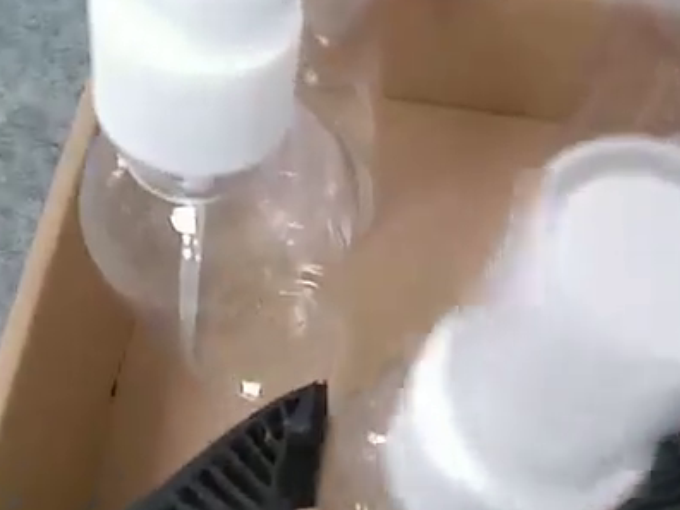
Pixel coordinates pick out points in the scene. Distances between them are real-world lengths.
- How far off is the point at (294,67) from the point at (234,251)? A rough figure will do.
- Somewhere around 3 cm.
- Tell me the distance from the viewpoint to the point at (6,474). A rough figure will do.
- Roughly 14 cm.
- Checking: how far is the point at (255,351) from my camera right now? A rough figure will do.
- It's about 20 cm away.
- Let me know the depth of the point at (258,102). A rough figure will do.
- 9 cm from the camera.
